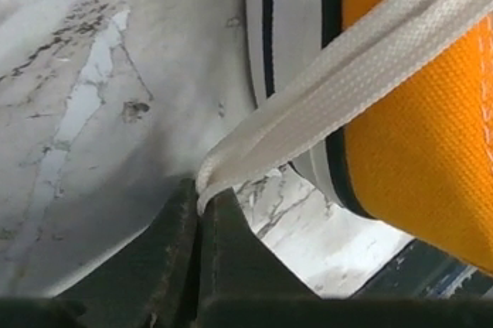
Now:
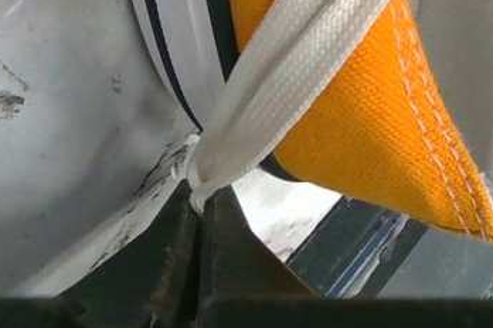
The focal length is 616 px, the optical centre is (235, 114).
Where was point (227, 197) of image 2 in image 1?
on the gripper
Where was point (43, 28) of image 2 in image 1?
[174, 50]
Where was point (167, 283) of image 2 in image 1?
on the gripper
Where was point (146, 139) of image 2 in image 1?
hidden
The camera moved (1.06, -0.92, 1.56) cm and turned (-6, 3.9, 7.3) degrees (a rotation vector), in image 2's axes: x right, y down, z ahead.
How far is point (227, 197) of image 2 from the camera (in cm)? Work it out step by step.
Same point in image 1: it moves with the camera, so can't triangulate
Depth by eye ≈ 12.8 cm
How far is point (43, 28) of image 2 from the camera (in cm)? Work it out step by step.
Same point in image 1: (174, 50)
Lens distortion: small
Without the rotation = (174, 50) rotated by (6, -3.9, -7.3) degrees = (118, -6)
Shift in x = 118 − 43 = 75 px
Pixels from centre = 118 − 235 = -117 px
Depth = (focal length × move right − pixels from centre × move ahead) / shift = (616 × 1.06 − (-117) × 1.56) / 75 = (652.96 − (-182.52)) / 75 = 835.48 / 75 = 11.1 cm
